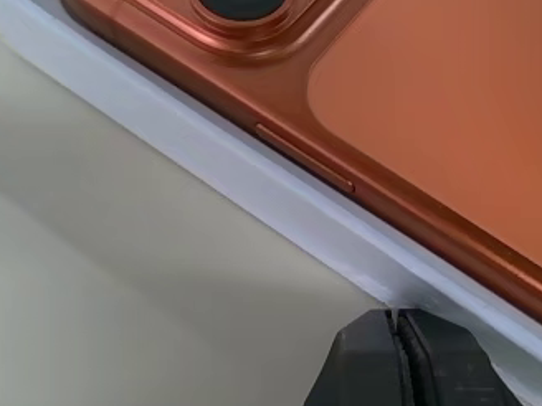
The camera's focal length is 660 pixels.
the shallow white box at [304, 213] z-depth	9.8 centimetres
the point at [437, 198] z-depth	8.9 centimetres
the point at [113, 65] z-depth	10.5 centimetres
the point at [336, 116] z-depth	9.4 centimetres
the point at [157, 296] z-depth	10.9 centimetres
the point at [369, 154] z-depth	9.2 centimetres
